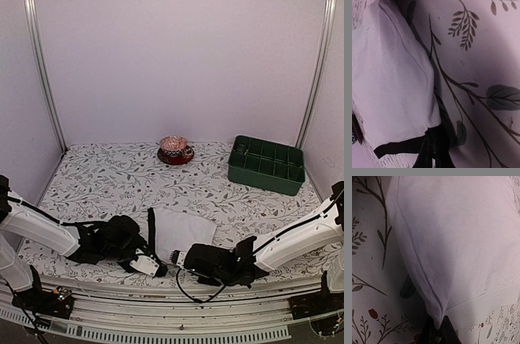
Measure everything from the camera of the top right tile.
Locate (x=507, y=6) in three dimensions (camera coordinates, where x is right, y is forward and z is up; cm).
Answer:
(3.7, 4.6, 4.0)

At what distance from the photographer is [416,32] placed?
0.090 meters

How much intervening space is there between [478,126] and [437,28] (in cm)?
7.2

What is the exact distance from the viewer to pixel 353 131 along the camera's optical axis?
1.219 ft

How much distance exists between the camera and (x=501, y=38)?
0.172ft

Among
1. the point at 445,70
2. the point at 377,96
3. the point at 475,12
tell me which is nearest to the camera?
the point at 475,12

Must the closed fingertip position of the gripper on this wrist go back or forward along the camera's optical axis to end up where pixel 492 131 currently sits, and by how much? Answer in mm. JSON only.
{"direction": "back", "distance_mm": 30}

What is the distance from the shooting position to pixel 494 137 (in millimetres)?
64

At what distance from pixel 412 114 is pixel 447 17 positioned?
8.5 cm

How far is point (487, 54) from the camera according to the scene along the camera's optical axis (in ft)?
0.194

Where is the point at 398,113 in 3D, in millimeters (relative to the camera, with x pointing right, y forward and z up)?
(-39, 117, -30)

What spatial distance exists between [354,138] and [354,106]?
14.0cm

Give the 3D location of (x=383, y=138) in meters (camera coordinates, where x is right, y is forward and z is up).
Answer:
(-0.080, 0.158, -0.084)

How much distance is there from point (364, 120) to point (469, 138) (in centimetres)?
18.1

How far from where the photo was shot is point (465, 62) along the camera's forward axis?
6.9 centimetres

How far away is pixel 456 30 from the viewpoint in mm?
68

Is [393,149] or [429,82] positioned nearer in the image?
[429,82]

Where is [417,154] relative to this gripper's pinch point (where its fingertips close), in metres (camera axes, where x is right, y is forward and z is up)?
(-0.020, 0.032, -0.035)

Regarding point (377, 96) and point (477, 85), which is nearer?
point (477, 85)

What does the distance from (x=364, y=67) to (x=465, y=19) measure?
0.468ft

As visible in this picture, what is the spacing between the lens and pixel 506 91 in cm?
5.6

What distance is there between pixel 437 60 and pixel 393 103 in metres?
0.071

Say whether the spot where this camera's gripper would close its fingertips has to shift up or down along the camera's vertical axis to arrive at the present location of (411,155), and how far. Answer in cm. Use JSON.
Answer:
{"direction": "down", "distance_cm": 4.4}

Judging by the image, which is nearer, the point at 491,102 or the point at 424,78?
the point at 491,102

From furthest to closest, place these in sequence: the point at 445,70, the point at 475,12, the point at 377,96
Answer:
the point at 377,96 > the point at 445,70 > the point at 475,12

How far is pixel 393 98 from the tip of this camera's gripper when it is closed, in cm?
6.0

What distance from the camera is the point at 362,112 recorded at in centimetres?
17.3
